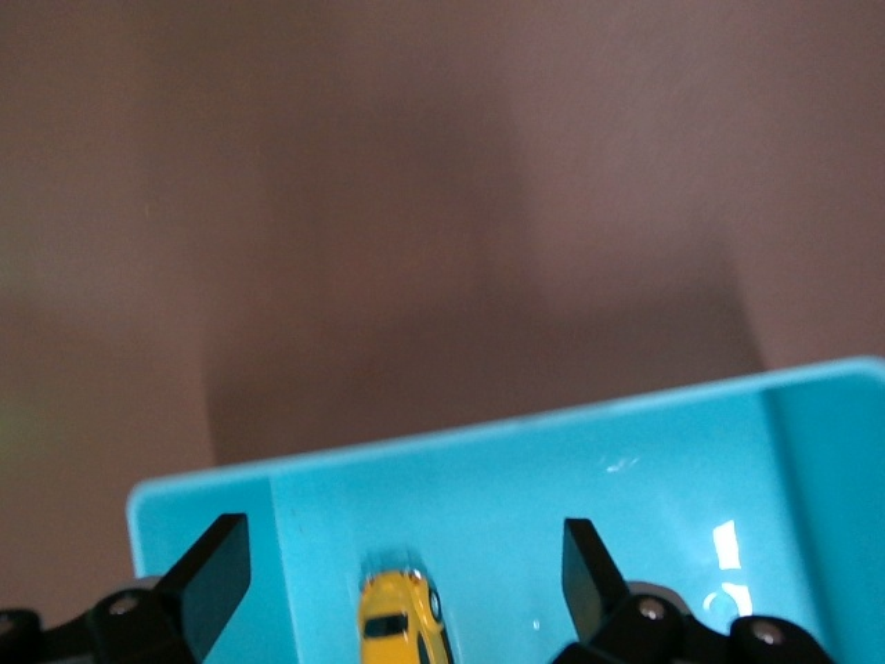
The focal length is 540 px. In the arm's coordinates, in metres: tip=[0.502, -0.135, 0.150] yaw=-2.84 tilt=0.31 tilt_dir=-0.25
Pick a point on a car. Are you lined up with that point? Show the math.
Car: at (401, 609)
Going straight down, the gripper lands at: (492, 447)
Gap right in the picture ≈ -0.047 m
Gap up in the picture ≈ -0.084 m
Picture right, in the arm's axes = (cos(yaw), sin(yaw)) = (cos(-2.84), sin(-2.84)) = (-0.955, -0.297)
Picture up, in the arm's axes = (-sin(yaw), cos(yaw)) = (0.297, -0.955)
Move = gap right × picture right + gap up × picture up = -0.047 × (-0.955, -0.297) + (-0.084) × (0.297, -0.955) = (0.020, 0.094) m
New position = tip + move = (0.502, -0.135) + (0.020, 0.094) = (0.522, -0.041) m
Length of the move = √(0.020² + 0.094²) = 0.096 m
Lined up (within 0.02 m)? 0.096 ≥ 0.02, so no
